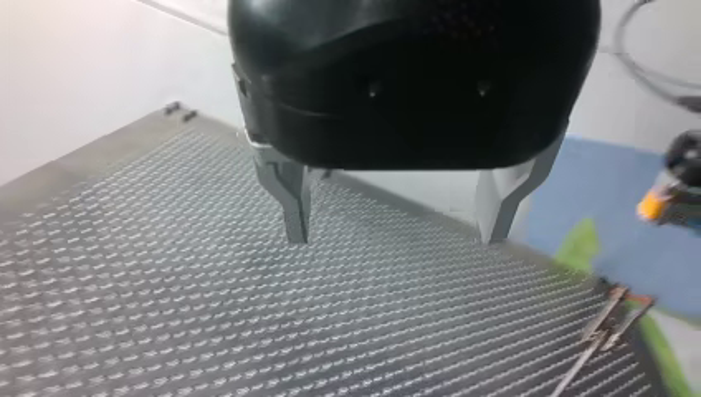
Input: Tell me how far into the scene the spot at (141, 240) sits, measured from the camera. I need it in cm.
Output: 52 centimetres from the camera.
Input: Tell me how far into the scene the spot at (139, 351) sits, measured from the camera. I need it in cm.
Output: 40 centimetres from the camera.
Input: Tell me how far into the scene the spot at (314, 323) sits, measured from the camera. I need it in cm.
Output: 51 centimetres from the camera.
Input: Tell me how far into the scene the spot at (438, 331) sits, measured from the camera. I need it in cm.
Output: 57 centimetres from the camera.
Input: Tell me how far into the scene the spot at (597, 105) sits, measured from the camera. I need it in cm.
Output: 101 centimetres from the camera.
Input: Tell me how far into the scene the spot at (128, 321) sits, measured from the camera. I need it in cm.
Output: 42 centimetres from the camera.
